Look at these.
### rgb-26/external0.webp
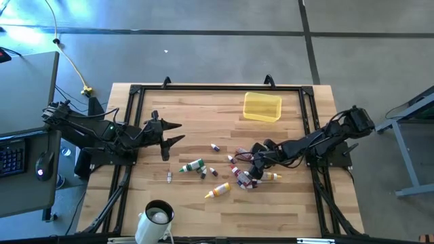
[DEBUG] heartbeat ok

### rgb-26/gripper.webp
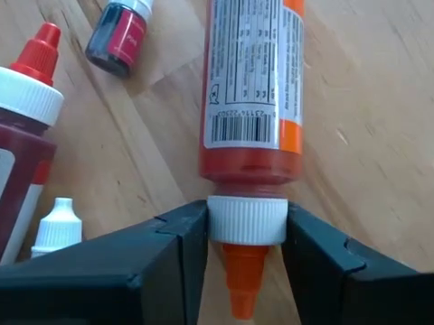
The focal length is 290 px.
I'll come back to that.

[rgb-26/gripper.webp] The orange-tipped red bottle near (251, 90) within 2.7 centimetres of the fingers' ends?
no
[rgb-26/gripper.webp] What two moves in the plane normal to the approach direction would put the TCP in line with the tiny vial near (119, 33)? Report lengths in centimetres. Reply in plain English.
Needs 5.1 centimetres left and 6.3 centimetres up to point at the tiny vial near (119, 33).
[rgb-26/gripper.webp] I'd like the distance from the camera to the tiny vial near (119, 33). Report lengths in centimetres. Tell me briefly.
Looks like 11.8 centimetres.
